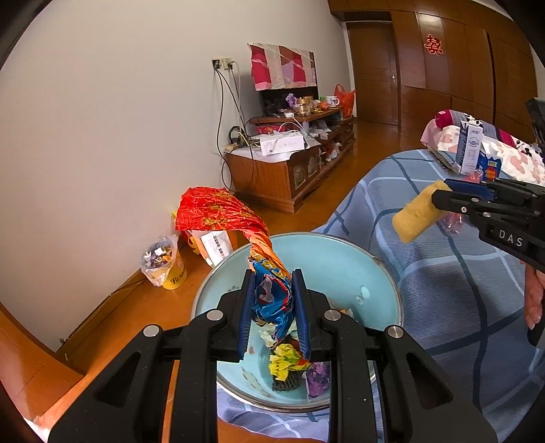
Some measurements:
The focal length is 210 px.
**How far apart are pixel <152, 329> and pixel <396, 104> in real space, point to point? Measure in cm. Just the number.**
421.4

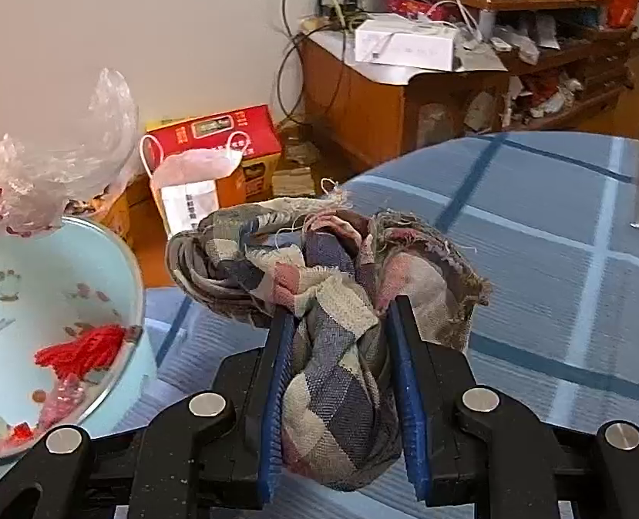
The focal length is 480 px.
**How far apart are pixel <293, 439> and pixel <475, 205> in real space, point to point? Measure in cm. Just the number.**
26.1

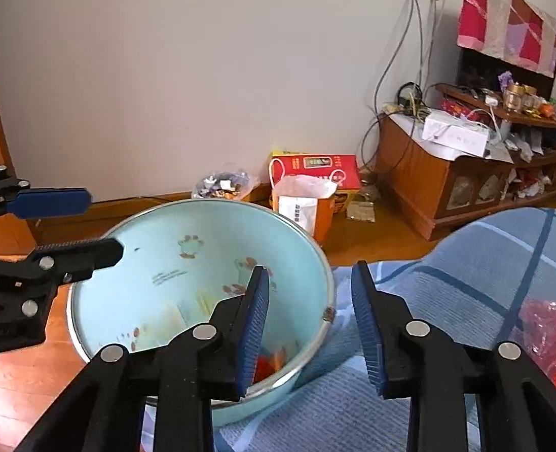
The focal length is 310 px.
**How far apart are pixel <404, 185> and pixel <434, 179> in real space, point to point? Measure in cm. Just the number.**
19.8

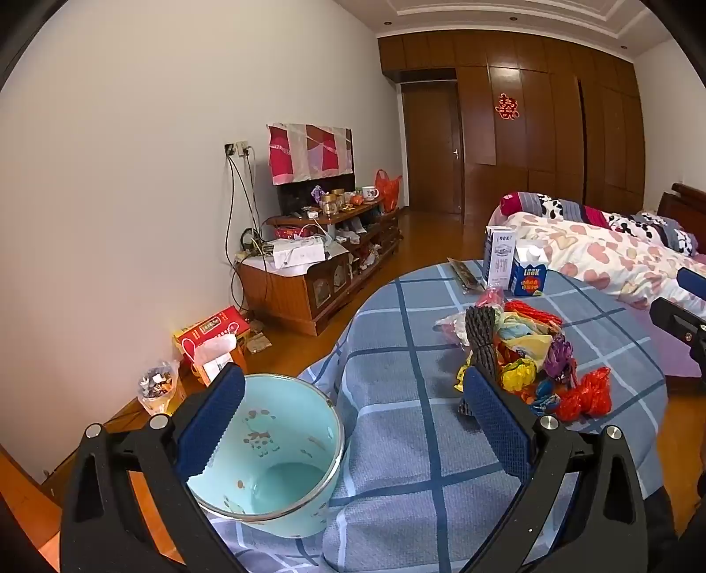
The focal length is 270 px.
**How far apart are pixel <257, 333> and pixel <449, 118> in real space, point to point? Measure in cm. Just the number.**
381.2

